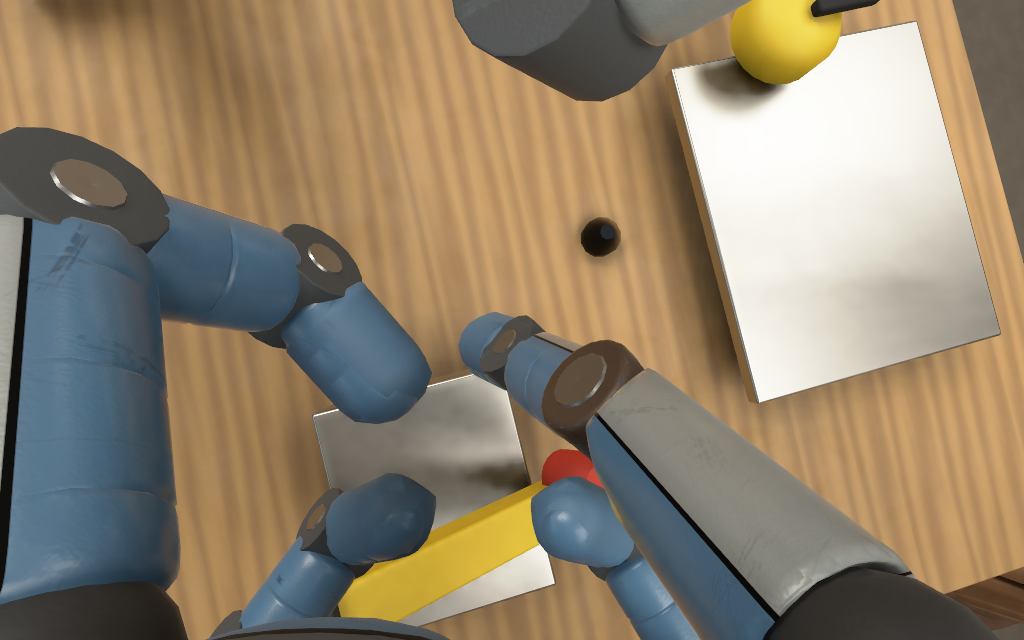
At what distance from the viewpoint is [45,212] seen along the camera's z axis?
65mm

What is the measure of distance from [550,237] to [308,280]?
26.6 centimetres

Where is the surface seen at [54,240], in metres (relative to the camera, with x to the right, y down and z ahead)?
(-0.057, -0.010, 0.064)

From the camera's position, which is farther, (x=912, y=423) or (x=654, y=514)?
(x=912, y=423)

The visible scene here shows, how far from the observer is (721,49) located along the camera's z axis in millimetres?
373

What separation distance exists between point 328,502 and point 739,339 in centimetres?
26.5

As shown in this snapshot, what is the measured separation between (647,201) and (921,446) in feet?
0.89

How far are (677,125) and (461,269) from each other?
0.557 feet

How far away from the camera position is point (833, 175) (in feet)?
1.09

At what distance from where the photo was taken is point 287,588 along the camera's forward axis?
14.1cm

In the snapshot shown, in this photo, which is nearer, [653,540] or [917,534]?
[653,540]

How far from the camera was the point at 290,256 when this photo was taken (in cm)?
9.9

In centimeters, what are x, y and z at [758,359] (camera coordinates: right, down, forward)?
(15.5, 2.5, 32.2)

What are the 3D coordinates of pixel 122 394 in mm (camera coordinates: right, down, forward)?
(-44, 8, 58)

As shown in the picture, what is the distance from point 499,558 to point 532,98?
0.29 meters

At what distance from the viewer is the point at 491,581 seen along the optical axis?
0.950ft

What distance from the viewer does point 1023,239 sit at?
1300 millimetres

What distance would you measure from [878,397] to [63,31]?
1.981 feet

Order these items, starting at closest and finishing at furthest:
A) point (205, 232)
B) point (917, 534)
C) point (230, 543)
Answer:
point (205, 232), point (230, 543), point (917, 534)

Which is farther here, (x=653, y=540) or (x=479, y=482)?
(x=479, y=482)

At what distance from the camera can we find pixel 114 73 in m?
0.33

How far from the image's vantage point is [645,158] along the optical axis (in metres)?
0.36

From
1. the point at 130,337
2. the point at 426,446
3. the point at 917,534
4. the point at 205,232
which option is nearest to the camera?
the point at 130,337
